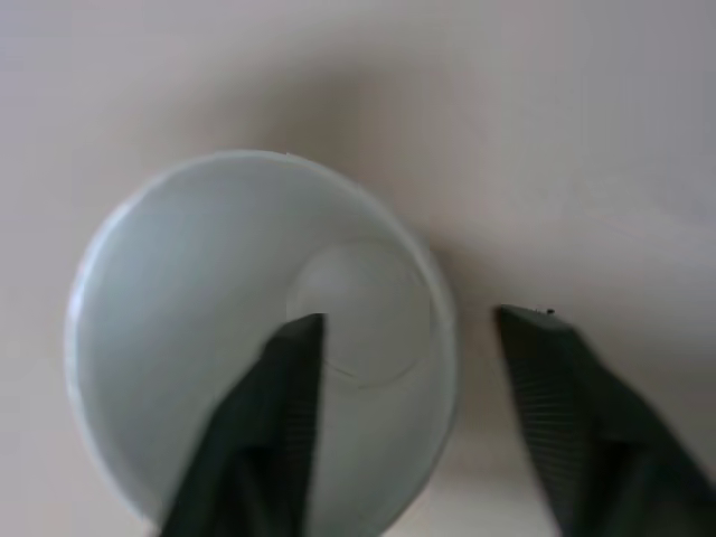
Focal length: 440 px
Prompt: How much distance separates the camera from the spot at (x=179, y=212)? Roughly is fine.
Response: 0.10 m

Prompt: Camera-to-spot at (x=152, y=197) range? Roughly is fine.
Response: 0.09 m

Prompt: What margin of depth does the spot at (x=346, y=299) have over the spot at (x=274, y=356)? Roughly is fine.
Response: 0.07 m

Prompt: At what distance from the camera does the spot at (x=139, y=274) appear? Roughly is fine.
Response: 0.10 m

